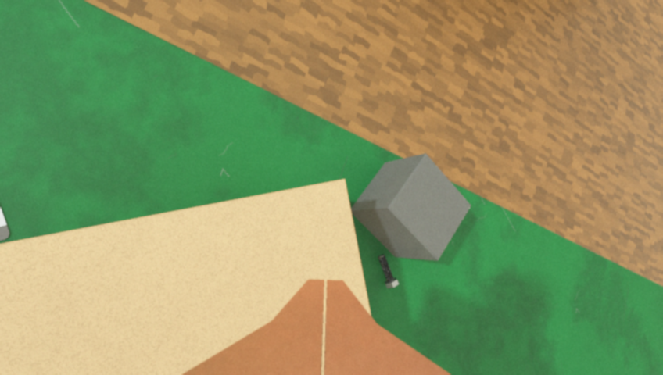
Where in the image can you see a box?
(170, 283)

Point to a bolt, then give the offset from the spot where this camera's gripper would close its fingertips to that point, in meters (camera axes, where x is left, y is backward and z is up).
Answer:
(387, 273), offset (-0.044, -0.193, -0.029)

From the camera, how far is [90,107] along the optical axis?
0.26m

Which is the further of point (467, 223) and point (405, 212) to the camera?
point (467, 223)

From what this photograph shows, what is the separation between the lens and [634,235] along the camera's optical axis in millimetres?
2160

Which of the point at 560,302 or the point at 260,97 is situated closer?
the point at 260,97

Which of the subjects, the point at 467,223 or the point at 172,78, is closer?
the point at 172,78

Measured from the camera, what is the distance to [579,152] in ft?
6.59

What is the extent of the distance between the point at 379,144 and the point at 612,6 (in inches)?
64.72

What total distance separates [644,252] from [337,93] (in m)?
1.80

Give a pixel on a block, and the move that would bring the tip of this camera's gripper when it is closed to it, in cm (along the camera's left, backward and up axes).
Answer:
(411, 208), offset (-5.5, -15.4, 2.2)

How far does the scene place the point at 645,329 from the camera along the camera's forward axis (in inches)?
19.72

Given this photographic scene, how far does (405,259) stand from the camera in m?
0.35

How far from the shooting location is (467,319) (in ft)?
1.24

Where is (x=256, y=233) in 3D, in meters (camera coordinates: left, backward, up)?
(0.037, -0.218, -0.022)

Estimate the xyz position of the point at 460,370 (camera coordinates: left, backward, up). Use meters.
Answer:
(-0.106, -0.369, -0.151)

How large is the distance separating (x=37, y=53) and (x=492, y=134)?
1.71 m

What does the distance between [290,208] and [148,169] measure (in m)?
0.10

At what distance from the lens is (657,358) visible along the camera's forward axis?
1.666 ft

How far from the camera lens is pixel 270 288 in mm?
219
